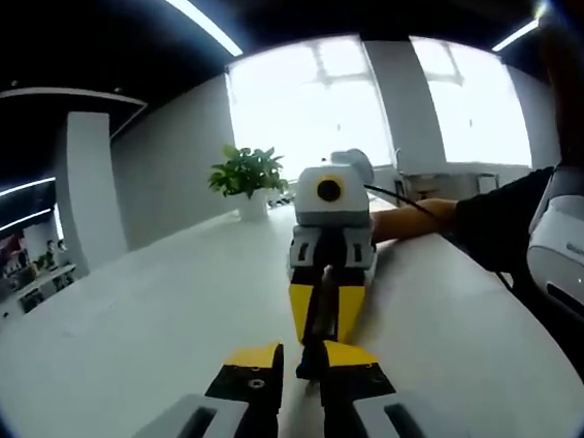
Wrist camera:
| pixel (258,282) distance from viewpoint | 30 cm |
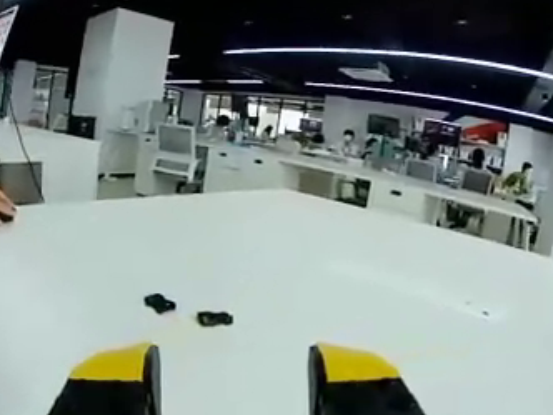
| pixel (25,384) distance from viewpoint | 17 cm |
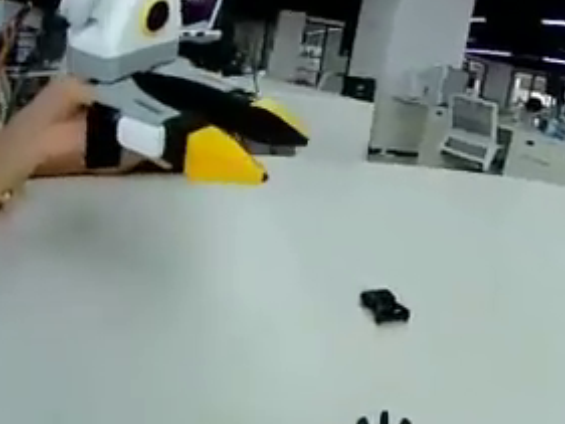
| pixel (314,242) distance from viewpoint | 34 cm |
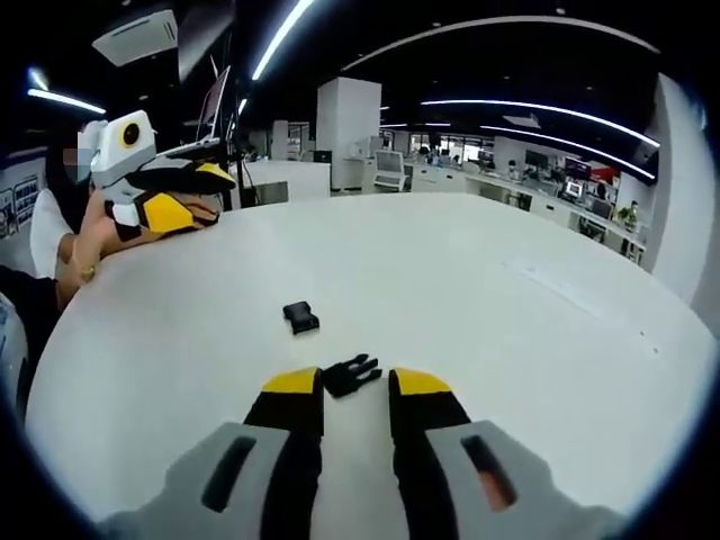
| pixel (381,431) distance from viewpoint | 10 cm |
